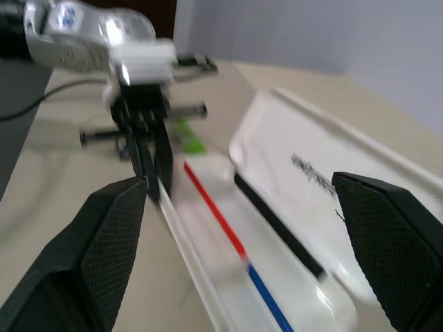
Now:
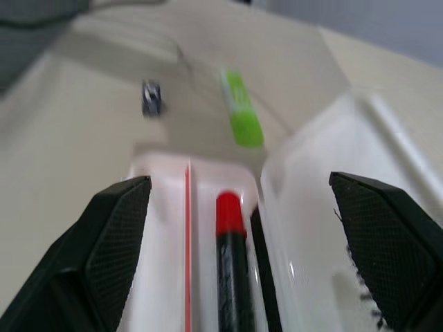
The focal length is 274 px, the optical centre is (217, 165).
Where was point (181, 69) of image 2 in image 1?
hidden
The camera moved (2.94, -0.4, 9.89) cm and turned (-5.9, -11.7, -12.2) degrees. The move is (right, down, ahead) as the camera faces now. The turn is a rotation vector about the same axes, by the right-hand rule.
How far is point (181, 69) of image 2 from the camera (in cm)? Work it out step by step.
Match in image 1: hidden, so can't triangulate
Depth by eye: about 31.4 cm
